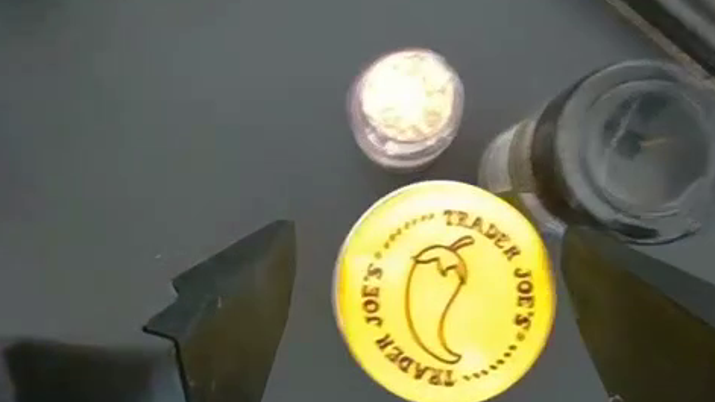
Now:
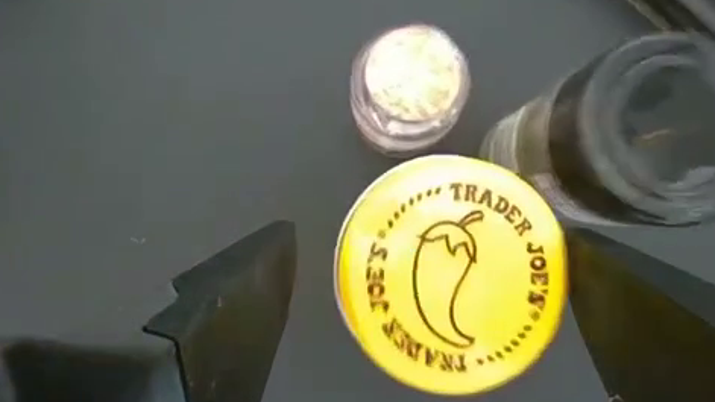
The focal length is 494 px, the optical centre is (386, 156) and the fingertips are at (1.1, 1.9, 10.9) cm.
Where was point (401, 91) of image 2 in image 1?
[396, 114]
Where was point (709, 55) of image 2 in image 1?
[685, 79]
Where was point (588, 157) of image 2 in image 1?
[568, 181]
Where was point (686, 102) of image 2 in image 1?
[664, 124]
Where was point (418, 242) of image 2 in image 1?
[412, 263]
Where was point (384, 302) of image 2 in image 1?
[379, 319]
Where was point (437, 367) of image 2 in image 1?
[427, 382]
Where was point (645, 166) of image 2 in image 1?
[624, 187]
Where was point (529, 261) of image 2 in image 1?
[516, 285]
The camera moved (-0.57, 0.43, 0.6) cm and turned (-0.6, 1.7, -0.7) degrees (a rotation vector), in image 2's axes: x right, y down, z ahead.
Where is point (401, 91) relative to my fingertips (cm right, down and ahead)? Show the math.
Match in image 1: (396, 114)
Lens distortion: small
Without the rotation = (396, 114) rotated by (0.6, -1.7, 0.7) degrees = (382, 109)
Parallax in x = 382 - 401 = -19 px
Pixels from centre = 382 - 386 = -4 px
Depth = (focal length * move right - pixels from centre * move ahead) / parallax = (494 * (-0.57) - (-4) * 0.6) / (-19) = (-281.58 - (-2.4)) / (-19) = -279.18 / (-19) = 14.7 cm
Right of the camera = (x - centre x) * depth / focal length = (401 - 386) * 14.7 / 494 = 0.4 cm
Down from the camera = (y - centre y) * depth / focal length = (91 - 156) * 14.7 / 494 = -1.9 cm
Offset = (right, down, depth) - fingertips = (0.4, -1.9, 14.7) - (1.1, 1.9, 10.9) = (-0.7, -3.8, 3.8) cm
Between the fingers? no
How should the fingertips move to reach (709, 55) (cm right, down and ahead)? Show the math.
Match in image 1: (685, 79)
Lens distortion: small
Without the rotation = (685, 79) rotated by (0.6, -1.7, 0.7) degrees = (667, 79)
Parallax in x = 667 - 709 = -42 px
Pixels from centre = 667 - 386 = 281 px
Depth = (focal length * move right - pixels from centre * move ahead) / parallax = (494 * (-0.57) - 281 * 0.6) / (-42) = (-281.58 - 168.6) / (-42) = -450.18 / (-42) = 10.7 cm
Right of the camera = (x - centre x) * depth / focal length = (709 - 386) * 10.7 / 494 = 7.0 cm
Down from the camera = (y - centre y) * depth / focal length = (55 - 156) * 10.7 / 494 = -2.2 cm
Offset = (right, down, depth) - fingertips = (7.0, -2.2, 10.7) - (1.1, 1.9, 10.9) = (5.9, -4.1, -0.2) cm
Between the fingers? no
